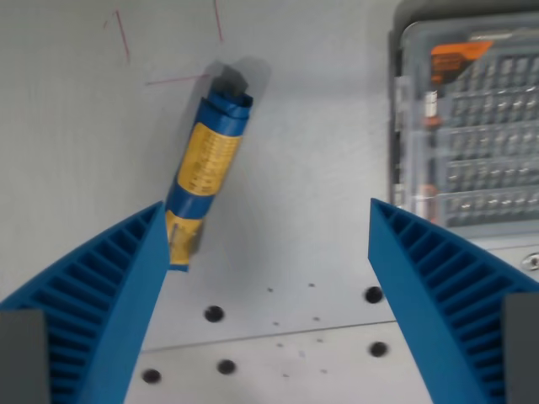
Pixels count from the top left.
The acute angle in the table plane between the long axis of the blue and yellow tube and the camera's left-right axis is 68 deg.
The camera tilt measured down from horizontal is 64 deg.
